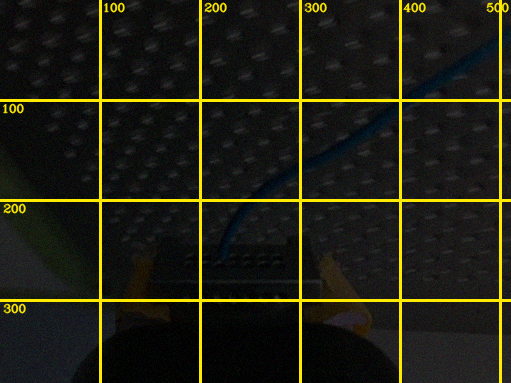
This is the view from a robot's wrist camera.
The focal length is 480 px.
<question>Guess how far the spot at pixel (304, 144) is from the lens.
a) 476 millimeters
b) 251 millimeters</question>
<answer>b) 251 millimeters</answer>
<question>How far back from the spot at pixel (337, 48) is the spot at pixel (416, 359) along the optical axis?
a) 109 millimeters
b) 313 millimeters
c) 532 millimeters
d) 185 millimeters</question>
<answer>d) 185 millimeters</answer>
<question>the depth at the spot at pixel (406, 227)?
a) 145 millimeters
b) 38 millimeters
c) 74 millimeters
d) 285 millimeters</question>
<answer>d) 285 millimeters</answer>
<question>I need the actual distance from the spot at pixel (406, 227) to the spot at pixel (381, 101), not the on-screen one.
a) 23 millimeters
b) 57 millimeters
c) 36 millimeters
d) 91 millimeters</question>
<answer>d) 91 millimeters</answer>
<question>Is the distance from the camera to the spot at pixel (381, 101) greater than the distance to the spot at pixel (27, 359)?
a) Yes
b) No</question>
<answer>b) No</answer>
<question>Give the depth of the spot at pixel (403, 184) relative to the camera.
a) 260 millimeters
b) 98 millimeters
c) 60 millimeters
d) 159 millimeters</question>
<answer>a) 260 millimeters</answer>
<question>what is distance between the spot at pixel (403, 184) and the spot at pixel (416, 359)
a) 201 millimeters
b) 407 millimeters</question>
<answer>a) 201 millimeters</answer>
